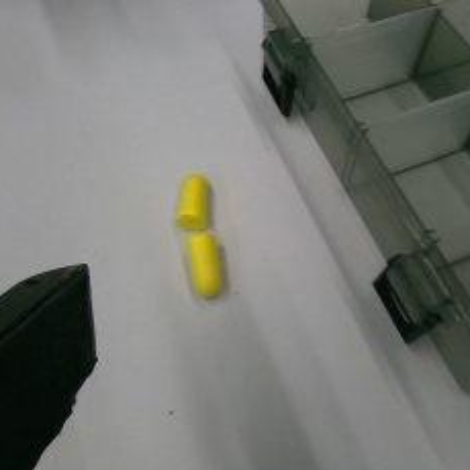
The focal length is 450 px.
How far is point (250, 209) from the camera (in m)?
0.20
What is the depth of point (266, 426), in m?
0.16
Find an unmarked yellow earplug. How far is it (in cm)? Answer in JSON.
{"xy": [203, 258], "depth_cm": 17.4}
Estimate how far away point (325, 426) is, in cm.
15.9
